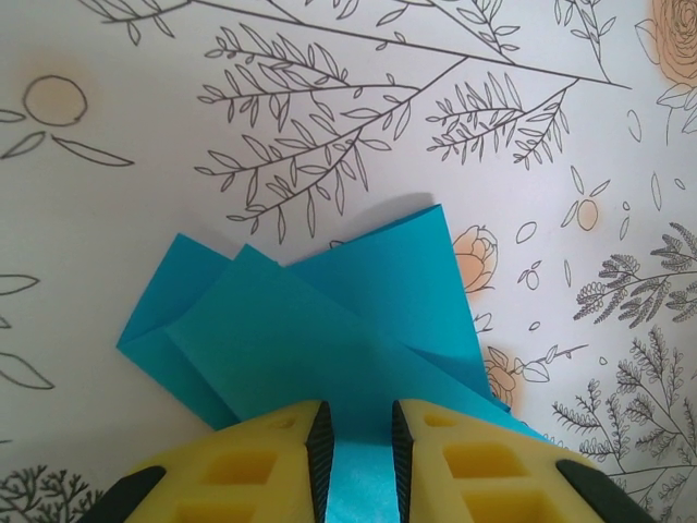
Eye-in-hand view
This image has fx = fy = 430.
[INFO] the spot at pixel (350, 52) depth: 8.9 cm
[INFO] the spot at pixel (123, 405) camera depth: 7.7 cm
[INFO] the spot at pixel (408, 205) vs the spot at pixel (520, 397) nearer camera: the spot at pixel (408, 205)
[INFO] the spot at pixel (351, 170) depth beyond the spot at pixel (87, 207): 2.0 cm
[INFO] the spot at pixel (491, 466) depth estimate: 7.1 cm
